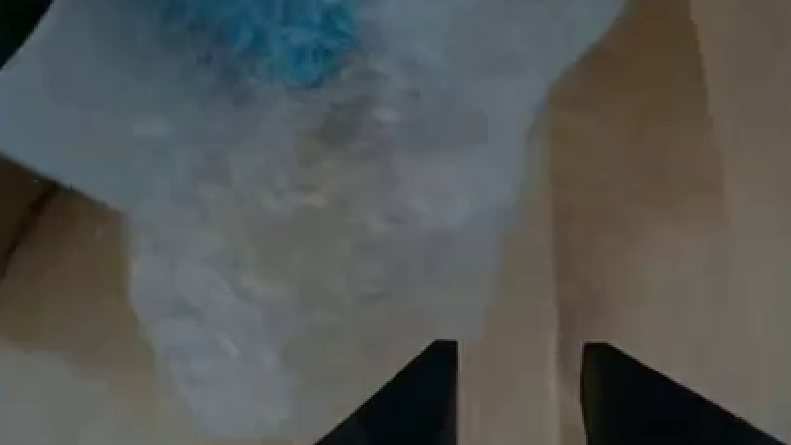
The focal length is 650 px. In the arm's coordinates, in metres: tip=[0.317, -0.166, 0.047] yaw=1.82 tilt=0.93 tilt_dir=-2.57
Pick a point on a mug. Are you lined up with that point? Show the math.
Mug: at (4, 62)
Spot straight below the gripper: (585, 438)
Gap right in the picture: about -0.156 m
Gap up in the picture: about 0.114 m
Picture right, in the arm's axes = (cos(yaw), sin(yaw)) = (cos(1.82), sin(1.82)) = (-0.247, 0.969)
Picture up, in the arm's axes = (-sin(yaw), cos(yaw)) = (-0.969, -0.247)
Move = gap right * picture right + gap up * picture up = -0.156 * (-0.247, 0.969) + 0.114 * (-0.969, -0.247) = (-0.072, -0.179) m
Goal = tip + move = (0.317, -0.166) + (-0.072, -0.179) = (0.245, -0.345) m
Distance to move = sqrt((-0.072)^2 + (-0.179)^2) = 0.193 m
Lined up (within 0.02 m)? 0.193 >= 0.02, so no
